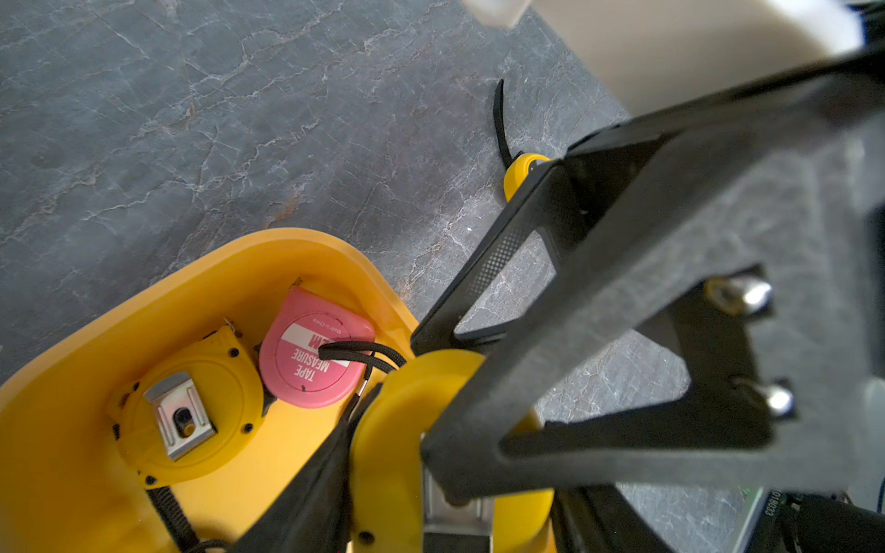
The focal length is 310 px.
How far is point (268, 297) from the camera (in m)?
0.19
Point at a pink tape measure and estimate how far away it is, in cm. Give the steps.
Location: (305, 381)
Edges: (268, 331), (361, 378)
Size in pixels = √((361 − 268)² + (378 − 331)²) = 104 px
Real size ≈ 5.8 cm
Depth = focal length × real size / size in pixels = 310 × 5.8 / 104 = 17.3 cm
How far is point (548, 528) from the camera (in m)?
0.08
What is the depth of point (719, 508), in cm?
27.6
